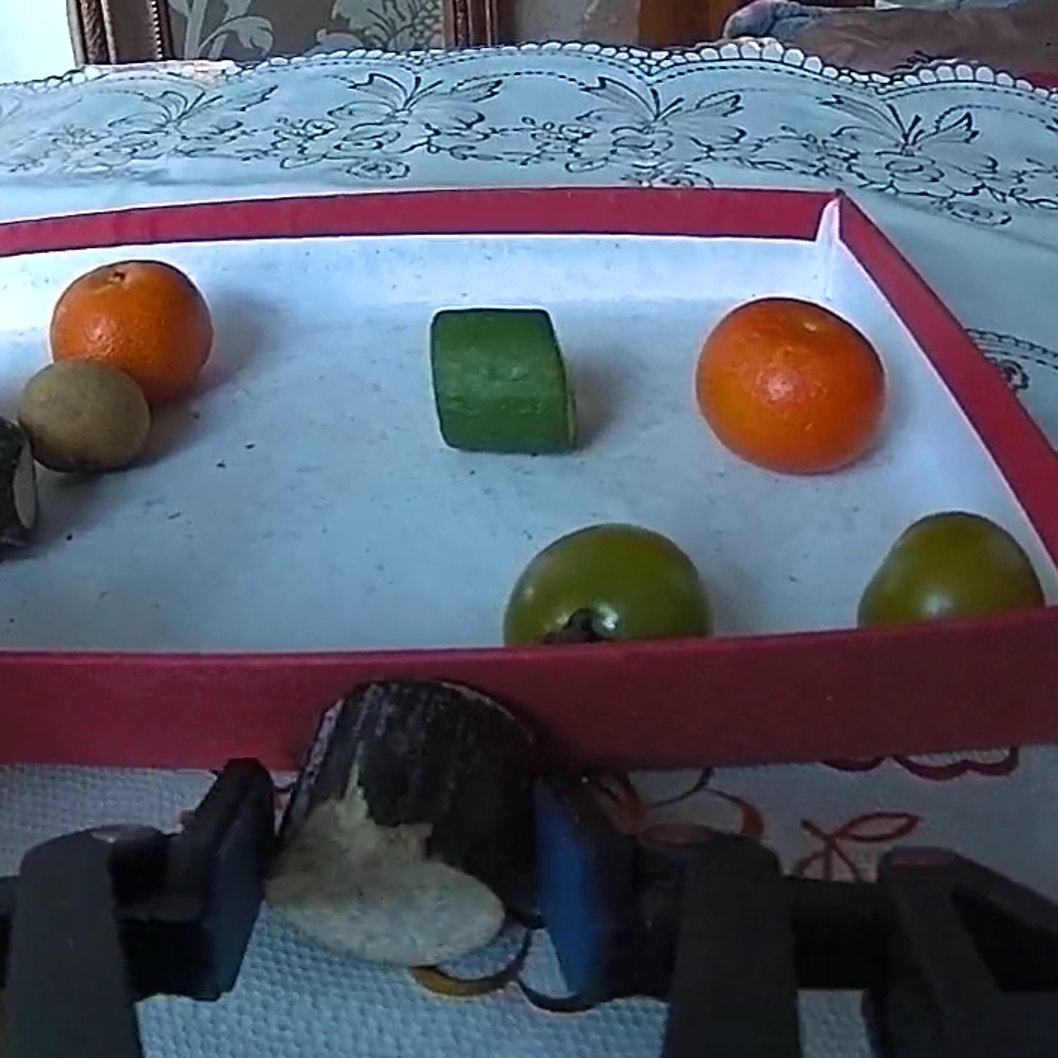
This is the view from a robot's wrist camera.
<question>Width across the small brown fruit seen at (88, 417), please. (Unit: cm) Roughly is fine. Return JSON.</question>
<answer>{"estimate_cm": 3}</answer>
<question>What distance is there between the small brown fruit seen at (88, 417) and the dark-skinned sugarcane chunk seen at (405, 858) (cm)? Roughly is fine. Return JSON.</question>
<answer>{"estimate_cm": 17}</answer>
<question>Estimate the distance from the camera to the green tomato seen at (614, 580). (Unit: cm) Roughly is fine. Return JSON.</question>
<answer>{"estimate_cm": 18}</answer>
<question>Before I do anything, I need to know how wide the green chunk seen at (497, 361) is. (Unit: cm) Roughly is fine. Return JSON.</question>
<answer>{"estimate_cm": 3}</answer>
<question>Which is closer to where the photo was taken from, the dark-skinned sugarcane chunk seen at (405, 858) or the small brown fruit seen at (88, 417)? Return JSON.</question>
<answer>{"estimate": "dark-skinned sugarcane chunk"}</answer>
